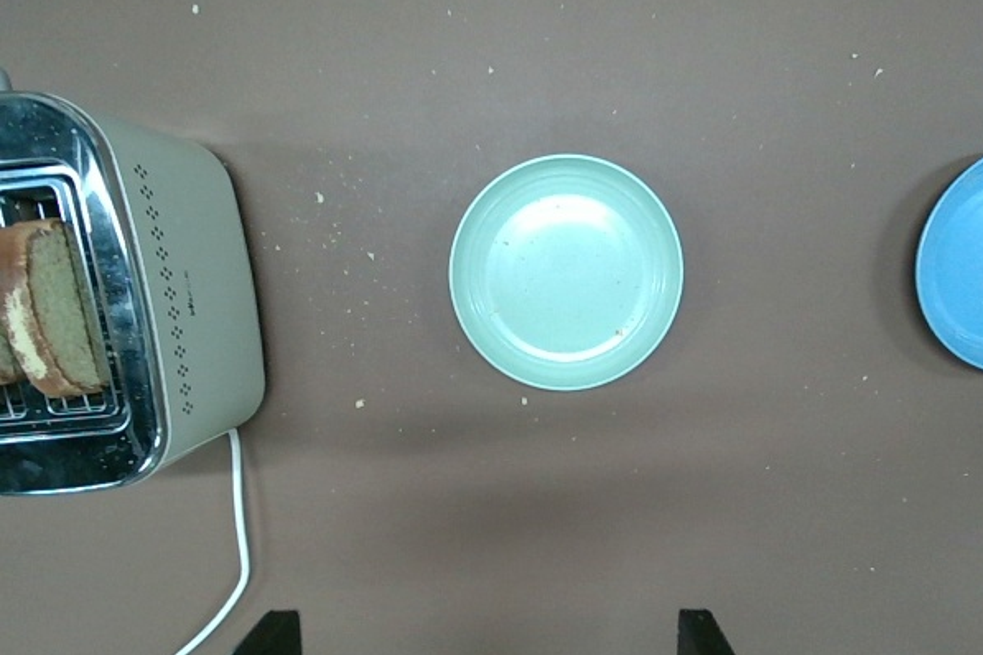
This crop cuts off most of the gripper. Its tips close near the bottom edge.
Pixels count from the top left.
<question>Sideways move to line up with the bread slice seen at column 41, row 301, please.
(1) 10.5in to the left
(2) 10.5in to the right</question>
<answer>1</answer>
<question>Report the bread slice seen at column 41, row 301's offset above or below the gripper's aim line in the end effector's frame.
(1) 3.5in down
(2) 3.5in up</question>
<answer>2</answer>
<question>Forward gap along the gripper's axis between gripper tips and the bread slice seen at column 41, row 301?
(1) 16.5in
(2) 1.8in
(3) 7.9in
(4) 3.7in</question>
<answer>3</answer>
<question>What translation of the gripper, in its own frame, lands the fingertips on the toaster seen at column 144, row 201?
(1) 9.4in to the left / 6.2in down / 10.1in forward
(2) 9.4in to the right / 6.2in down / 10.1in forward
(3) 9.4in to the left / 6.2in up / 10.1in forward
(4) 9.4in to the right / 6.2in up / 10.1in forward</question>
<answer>3</answer>
